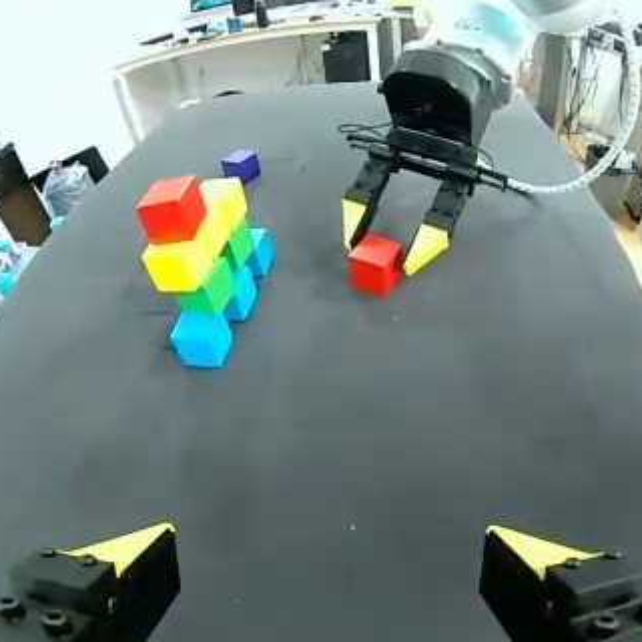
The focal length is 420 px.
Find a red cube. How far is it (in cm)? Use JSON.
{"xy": [374, 259], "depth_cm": 29.6}
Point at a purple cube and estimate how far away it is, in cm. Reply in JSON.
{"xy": [243, 163], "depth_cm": 42.9}
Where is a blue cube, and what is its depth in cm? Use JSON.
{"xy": [199, 338], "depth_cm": 27.1}
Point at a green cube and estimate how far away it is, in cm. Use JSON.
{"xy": [213, 293], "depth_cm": 26.7}
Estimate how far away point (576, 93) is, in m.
1.808
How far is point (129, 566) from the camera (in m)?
0.078
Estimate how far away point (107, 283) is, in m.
0.374
